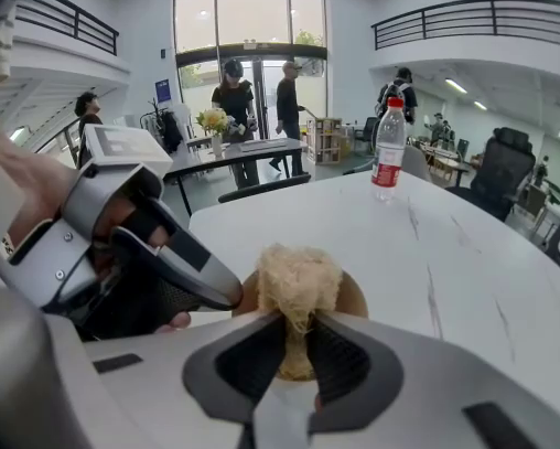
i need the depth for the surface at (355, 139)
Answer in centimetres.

340.7 centimetres

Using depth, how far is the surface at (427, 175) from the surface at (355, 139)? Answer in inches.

133.3 inches

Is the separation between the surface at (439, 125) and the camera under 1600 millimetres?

no

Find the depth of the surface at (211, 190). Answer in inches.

109.2 inches

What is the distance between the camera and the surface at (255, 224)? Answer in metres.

0.327 metres

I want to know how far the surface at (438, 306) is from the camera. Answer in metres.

0.138 metres

